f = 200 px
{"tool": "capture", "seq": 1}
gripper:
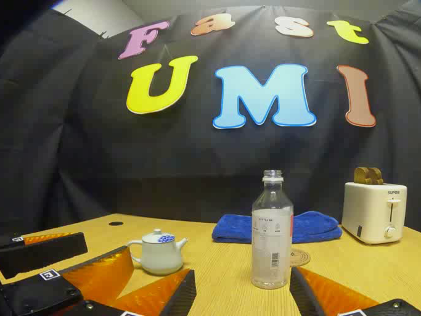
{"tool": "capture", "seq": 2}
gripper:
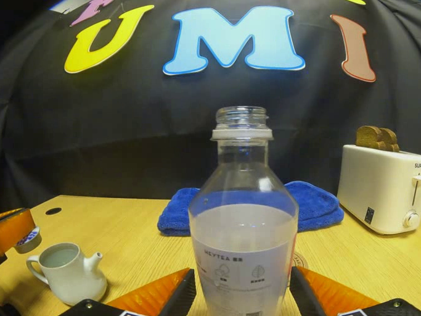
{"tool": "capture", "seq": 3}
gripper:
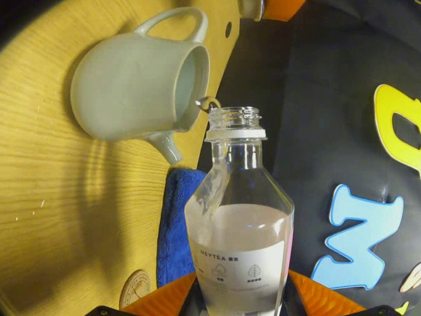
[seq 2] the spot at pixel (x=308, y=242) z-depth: 254 millimetres
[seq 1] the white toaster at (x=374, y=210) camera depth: 313 millimetres
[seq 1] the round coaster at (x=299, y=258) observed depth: 314 millimetres
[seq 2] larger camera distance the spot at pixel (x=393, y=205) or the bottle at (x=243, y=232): the spot at pixel (x=393, y=205)
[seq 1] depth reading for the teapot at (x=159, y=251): 280 millimetres
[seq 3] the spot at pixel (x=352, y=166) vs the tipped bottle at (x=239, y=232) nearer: the tipped bottle at (x=239, y=232)
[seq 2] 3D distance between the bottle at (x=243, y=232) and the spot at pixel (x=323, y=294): 72 millimetres
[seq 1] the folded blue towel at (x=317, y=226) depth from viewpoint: 428 millimetres
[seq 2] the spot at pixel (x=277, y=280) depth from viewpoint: 81 millimetres
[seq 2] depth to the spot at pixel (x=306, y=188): 392 millimetres
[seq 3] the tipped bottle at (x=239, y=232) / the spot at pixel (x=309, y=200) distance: 384 millimetres
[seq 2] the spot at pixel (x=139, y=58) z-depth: 450 millimetres
